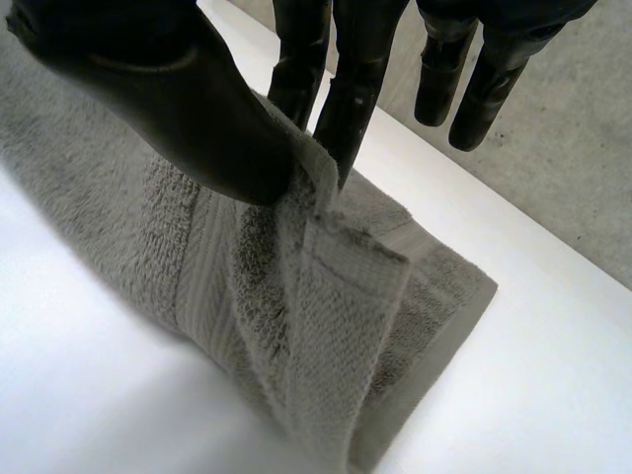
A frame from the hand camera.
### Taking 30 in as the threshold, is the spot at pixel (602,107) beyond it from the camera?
No

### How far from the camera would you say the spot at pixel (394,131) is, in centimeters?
Approximately 67.1 cm

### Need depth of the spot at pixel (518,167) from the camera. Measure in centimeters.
Approximately 62.0 cm

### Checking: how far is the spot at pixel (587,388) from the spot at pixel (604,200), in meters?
Approximately 0.325 m

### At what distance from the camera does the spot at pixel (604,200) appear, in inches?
Approximately 21.9 in

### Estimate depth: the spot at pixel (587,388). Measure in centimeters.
Approximately 35.5 cm

